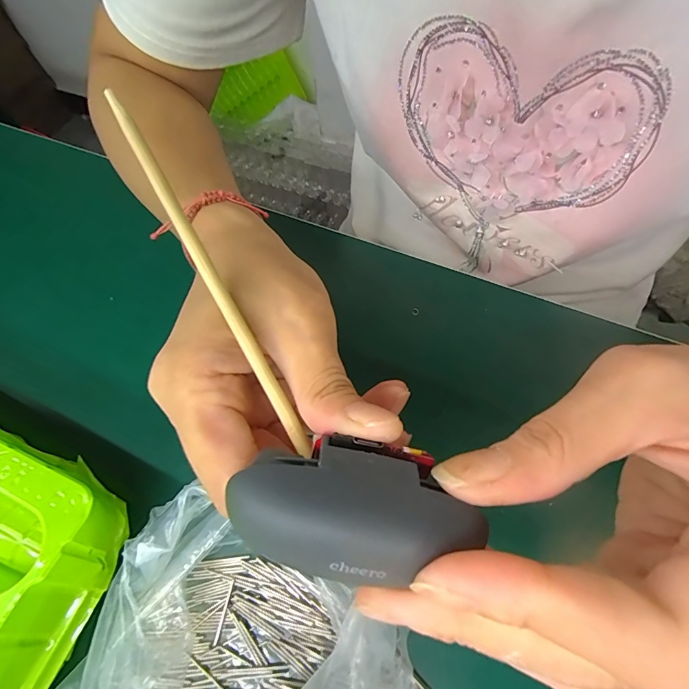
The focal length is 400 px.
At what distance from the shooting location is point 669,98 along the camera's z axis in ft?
0.55

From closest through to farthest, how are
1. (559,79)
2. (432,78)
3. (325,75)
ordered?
(559,79) < (432,78) < (325,75)

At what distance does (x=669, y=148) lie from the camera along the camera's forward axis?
0.18 metres

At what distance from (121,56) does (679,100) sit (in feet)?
1.03

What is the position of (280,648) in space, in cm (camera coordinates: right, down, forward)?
(-2.6, 12.3, 16.2)

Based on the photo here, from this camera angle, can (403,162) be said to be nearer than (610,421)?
No

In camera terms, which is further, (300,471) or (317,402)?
(317,402)

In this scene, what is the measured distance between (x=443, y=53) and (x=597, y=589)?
0.730 ft

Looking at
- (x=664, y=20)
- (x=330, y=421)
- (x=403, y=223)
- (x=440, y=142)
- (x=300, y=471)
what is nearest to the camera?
(x=300, y=471)

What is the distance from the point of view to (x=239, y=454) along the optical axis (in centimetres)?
12.0

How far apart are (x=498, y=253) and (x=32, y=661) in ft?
1.03

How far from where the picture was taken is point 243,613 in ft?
0.55

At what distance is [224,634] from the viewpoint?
0.17 metres

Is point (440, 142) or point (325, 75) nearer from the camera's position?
point (440, 142)

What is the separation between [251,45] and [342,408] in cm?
26.7

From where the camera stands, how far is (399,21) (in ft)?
0.62

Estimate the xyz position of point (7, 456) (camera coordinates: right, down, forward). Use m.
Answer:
(-0.138, 0.046, 0.163)

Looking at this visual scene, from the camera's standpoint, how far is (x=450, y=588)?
0.08m

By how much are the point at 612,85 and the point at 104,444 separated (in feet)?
0.97

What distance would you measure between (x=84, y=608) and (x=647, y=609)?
7.48 inches

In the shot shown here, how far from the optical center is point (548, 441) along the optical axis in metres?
0.10

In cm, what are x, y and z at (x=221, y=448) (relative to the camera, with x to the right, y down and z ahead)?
(-3.7, 3.1, 11.9)

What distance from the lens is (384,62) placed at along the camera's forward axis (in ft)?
0.68
